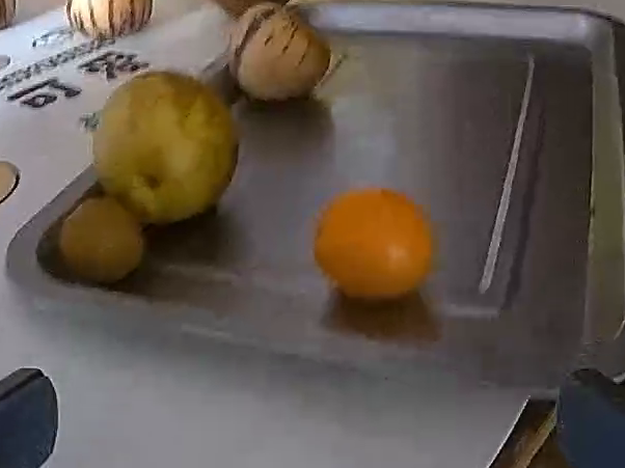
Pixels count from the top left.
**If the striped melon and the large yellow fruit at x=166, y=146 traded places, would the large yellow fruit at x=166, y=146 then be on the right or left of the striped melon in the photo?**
Right.

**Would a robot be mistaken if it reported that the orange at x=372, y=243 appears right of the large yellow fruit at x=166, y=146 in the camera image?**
No.

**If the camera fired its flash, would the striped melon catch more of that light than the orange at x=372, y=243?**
No.

